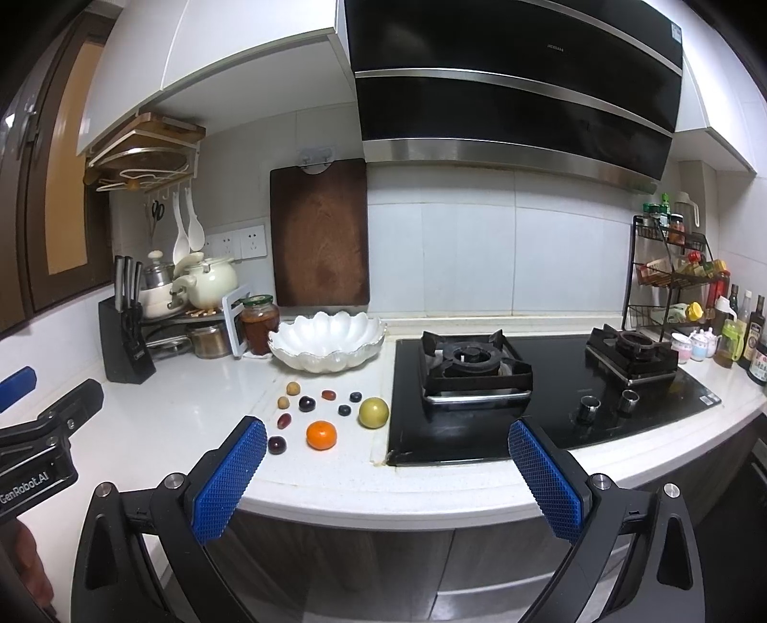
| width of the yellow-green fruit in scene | 5 cm. |
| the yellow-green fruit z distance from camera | 44 cm. |
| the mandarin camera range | 40 cm. |
